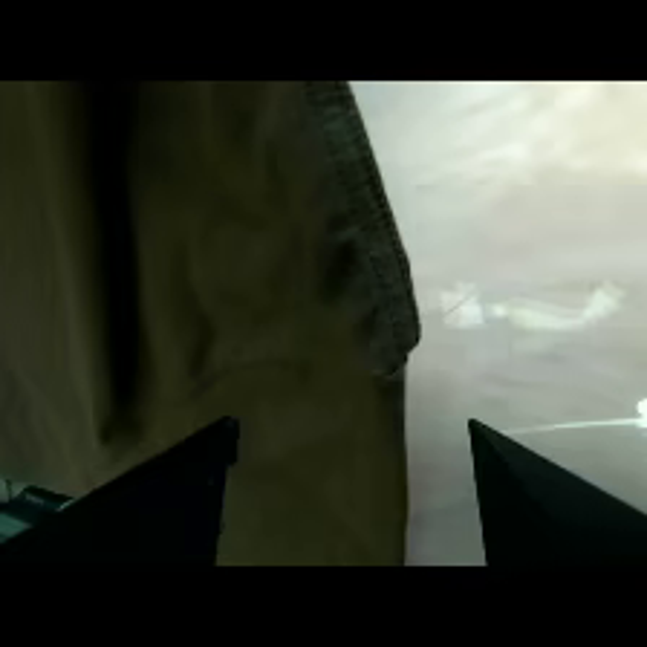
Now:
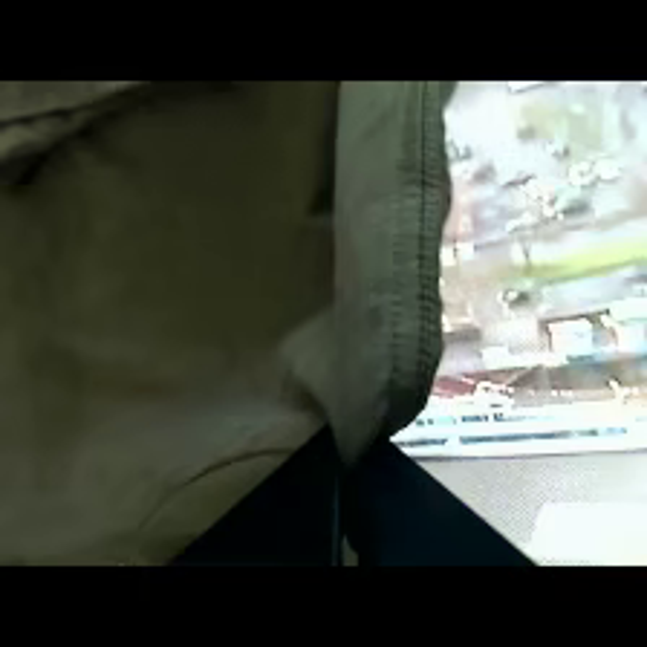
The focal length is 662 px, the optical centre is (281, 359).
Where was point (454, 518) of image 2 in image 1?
on the gripper
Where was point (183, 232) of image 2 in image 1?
out of view
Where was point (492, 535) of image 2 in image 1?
on the gripper
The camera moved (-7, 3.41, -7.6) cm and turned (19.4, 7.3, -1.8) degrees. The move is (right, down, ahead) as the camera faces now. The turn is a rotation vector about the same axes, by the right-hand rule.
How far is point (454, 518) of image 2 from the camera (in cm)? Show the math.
Same point in image 1: it moves with the camera, so can't triangulate
Estimated depth ≈ 11.2 cm
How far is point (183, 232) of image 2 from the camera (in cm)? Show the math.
Same point in image 1: out of view, so can't triangulate
Estimated depth ≈ 27.3 cm
